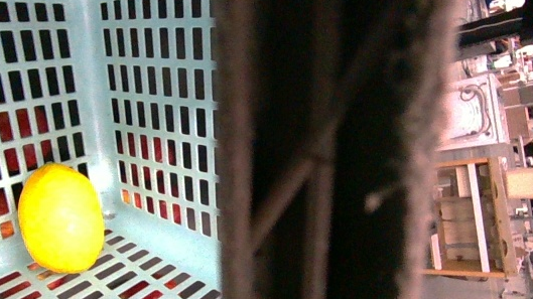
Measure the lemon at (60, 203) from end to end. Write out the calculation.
Physical span ≈ 8.0 cm
Edges: (59, 163), (63, 272)
Apparent span = √((63 - 59)² + (272 - 163)²) = 109 px
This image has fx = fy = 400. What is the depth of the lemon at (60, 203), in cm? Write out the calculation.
Distance from the camera = focal length × physical span / apparent span = 400 × 8.0 / 109 = 29.4 cm
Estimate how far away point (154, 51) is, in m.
0.280
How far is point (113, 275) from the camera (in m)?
0.303
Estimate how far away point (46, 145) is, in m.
0.307
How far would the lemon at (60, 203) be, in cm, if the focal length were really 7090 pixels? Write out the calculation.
Distance from the camera = focal length × physical span / apparent span = 7090 × 8.0 / 109 = 520.4 cm
